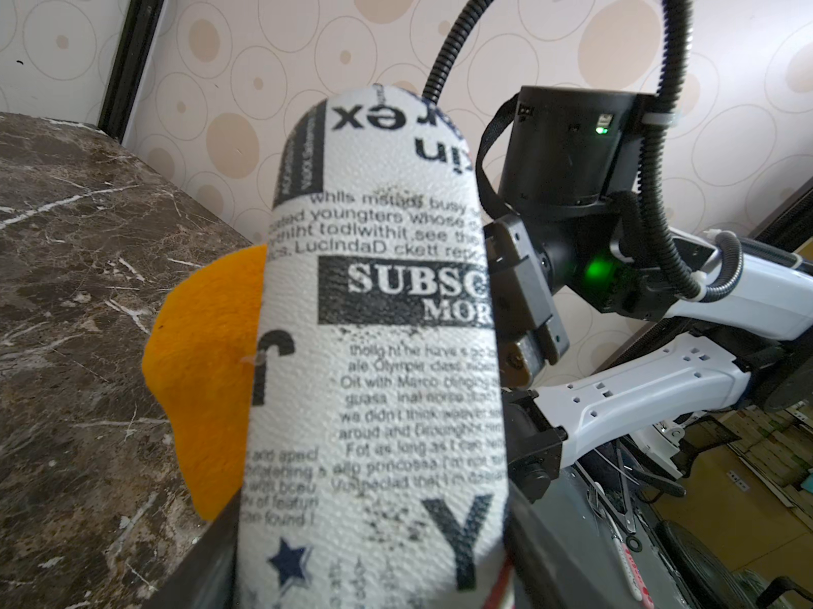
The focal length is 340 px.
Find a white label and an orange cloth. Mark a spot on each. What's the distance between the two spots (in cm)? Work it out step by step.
White label: at (376, 483), depth ≈ 6.6 cm
Orange cloth: at (200, 351), depth ≈ 11.3 cm
Offset across the image ≈ 6.0 cm
Depth offset = 11.3 - 6.6 = 4.7 cm
Straight-line distance = √(offset across the image² + depth offset²) = √(6.0² + 4.7²) = 7.6 cm
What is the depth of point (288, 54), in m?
0.565
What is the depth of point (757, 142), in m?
0.497
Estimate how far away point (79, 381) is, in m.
0.265
